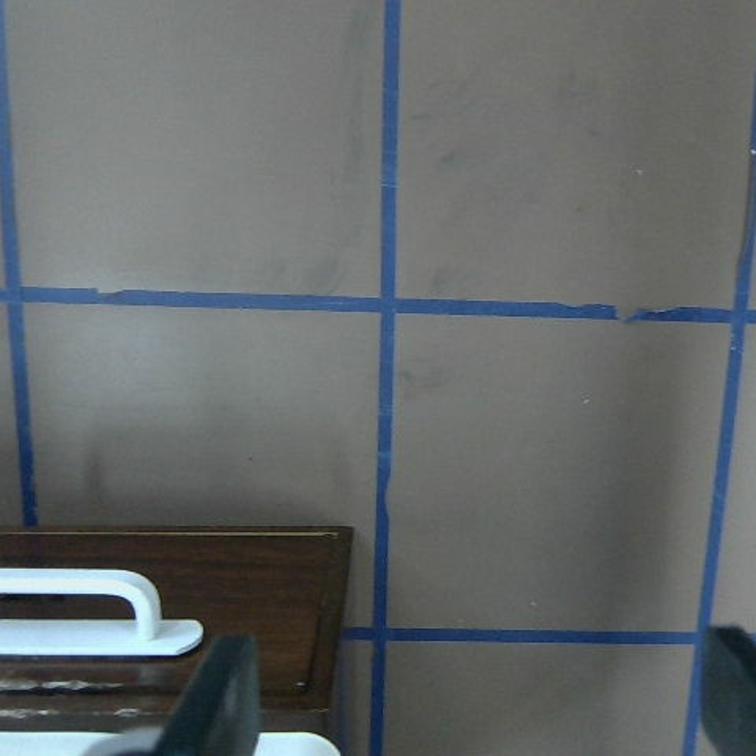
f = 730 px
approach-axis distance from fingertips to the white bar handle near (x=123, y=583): 7.1 inches.
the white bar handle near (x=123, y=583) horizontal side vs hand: Left.
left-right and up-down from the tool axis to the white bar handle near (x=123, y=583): 6.0 inches left, then 2.2 inches down.
